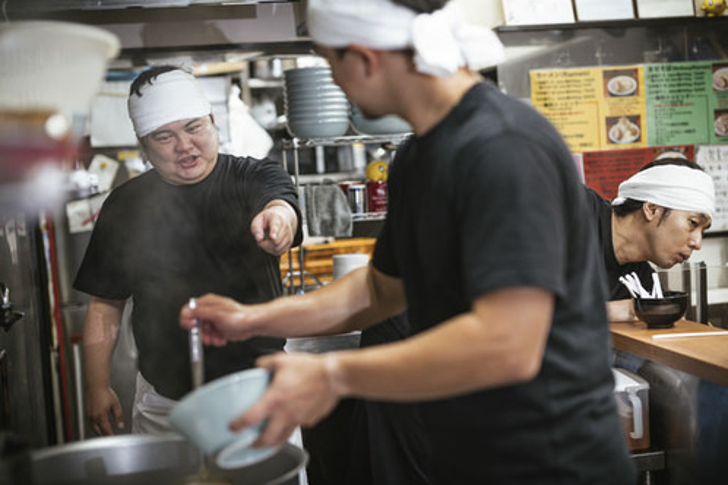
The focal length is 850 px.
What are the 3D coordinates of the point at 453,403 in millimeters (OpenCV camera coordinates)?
(155, 278, 1471)

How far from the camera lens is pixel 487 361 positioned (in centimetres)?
122

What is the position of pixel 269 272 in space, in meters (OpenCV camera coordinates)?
(-0.31, 0.10, 2.81)

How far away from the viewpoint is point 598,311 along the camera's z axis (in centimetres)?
149

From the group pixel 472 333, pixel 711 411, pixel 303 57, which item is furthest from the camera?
pixel 303 57

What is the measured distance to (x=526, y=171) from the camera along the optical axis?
4.18 feet

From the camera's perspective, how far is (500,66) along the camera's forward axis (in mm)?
4957

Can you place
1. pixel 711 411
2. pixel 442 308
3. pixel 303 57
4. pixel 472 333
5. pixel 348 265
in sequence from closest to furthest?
1. pixel 472 333
2. pixel 442 308
3. pixel 711 411
4. pixel 348 265
5. pixel 303 57

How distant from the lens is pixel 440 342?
123 centimetres

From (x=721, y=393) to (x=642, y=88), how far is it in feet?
9.69

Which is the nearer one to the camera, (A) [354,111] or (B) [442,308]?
(B) [442,308]

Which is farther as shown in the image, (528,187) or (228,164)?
(228,164)

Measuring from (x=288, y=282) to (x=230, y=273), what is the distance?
171 cm

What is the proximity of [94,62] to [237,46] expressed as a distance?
12.6ft

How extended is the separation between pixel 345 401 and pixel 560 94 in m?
2.36

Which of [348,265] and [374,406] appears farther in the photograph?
[348,265]

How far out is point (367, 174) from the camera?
479 cm

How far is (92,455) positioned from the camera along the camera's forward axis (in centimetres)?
153

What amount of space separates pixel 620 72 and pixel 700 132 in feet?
2.09

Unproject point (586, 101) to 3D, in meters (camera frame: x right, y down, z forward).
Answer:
(1.32, -0.84, 5.05)

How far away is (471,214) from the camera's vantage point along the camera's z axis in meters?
1.30

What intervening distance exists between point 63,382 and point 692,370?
3.43 meters

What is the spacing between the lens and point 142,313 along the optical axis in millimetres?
2793
